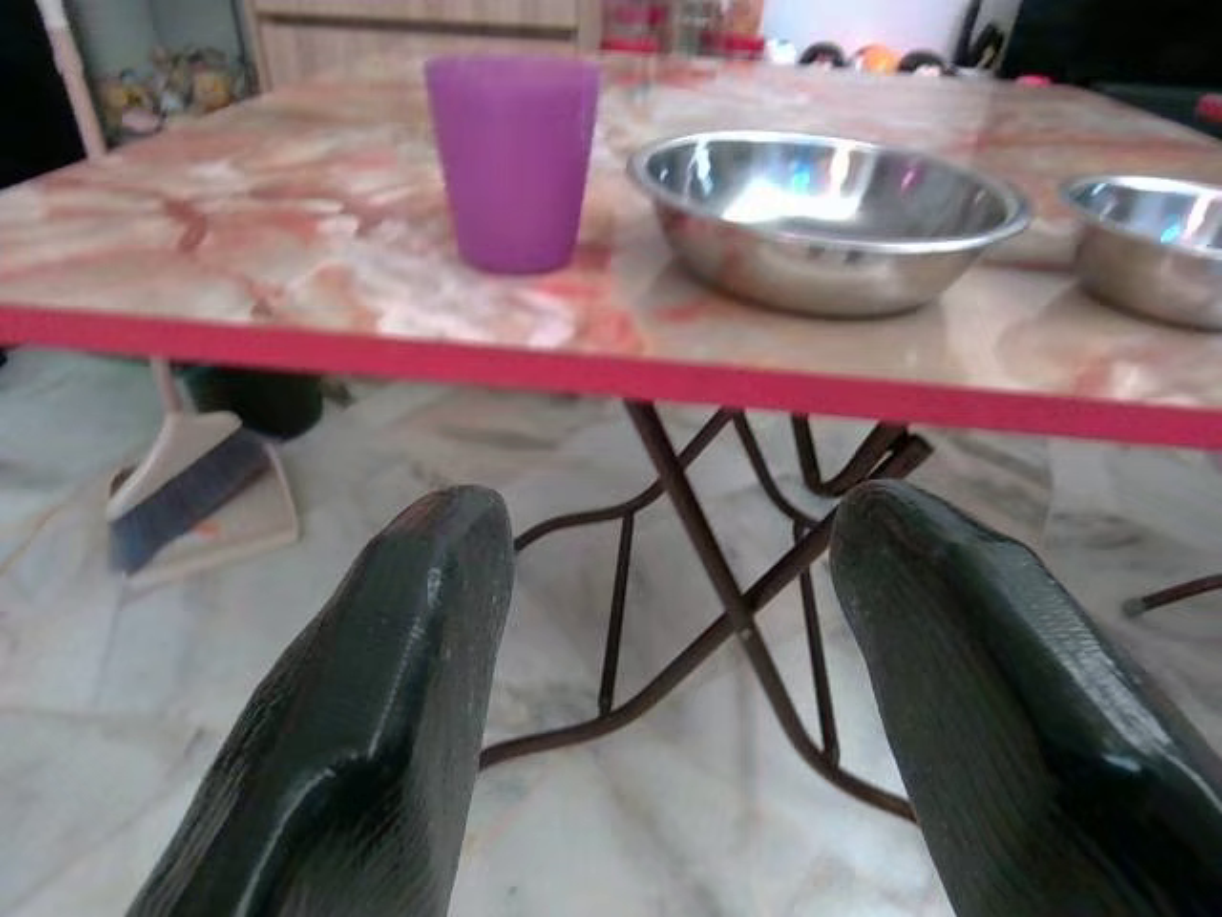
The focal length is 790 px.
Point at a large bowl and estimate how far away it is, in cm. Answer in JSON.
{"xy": [825, 214], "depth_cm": 39.1}
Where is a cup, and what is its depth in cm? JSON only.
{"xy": [512, 159], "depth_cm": 30.4}
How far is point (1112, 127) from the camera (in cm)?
71.9
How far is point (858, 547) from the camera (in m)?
0.095
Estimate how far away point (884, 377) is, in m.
0.278
